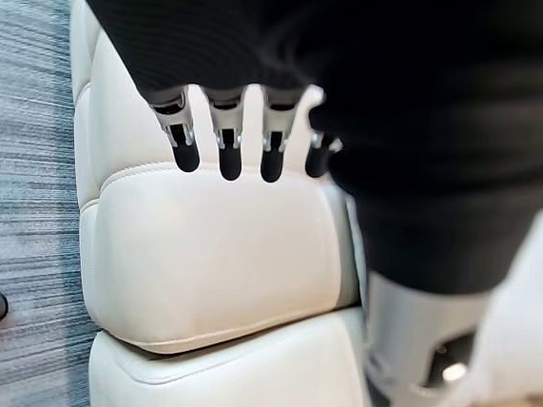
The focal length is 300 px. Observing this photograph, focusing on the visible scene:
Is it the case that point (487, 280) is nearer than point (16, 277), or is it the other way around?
point (487, 280)

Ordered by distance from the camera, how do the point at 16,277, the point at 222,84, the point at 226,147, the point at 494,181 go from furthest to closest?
the point at 16,277
the point at 226,147
the point at 222,84
the point at 494,181

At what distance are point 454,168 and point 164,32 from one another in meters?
0.066

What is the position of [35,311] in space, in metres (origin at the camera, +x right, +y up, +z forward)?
(-0.407, -0.187, 0.510)

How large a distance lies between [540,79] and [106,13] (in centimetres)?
8.0

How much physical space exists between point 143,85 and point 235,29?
0.141ft

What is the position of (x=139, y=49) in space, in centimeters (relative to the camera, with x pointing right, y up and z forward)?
(-3.3, 3.8, 7.8)

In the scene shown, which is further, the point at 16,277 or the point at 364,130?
the point at 16,277

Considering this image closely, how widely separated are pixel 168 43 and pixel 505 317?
442 mm

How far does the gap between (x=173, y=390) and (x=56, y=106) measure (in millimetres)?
590

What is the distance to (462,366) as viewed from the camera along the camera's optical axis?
0.064 metres

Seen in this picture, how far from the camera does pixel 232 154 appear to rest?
0.174 metres

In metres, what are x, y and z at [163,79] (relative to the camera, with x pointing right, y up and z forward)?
(-0.031, 0.036, 0.089)

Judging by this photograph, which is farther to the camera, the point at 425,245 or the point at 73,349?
the point at 73,349

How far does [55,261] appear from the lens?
543mm

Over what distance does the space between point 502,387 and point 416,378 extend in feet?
1.440

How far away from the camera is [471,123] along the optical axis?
1.69 inches

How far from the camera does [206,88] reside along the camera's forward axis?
93 millimetres

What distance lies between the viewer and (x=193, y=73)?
0.278ft

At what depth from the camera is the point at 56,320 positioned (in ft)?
1.731

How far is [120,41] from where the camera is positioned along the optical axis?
3.01 inches

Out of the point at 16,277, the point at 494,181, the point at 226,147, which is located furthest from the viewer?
the point at 16,277

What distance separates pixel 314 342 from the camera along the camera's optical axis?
0.351 meters
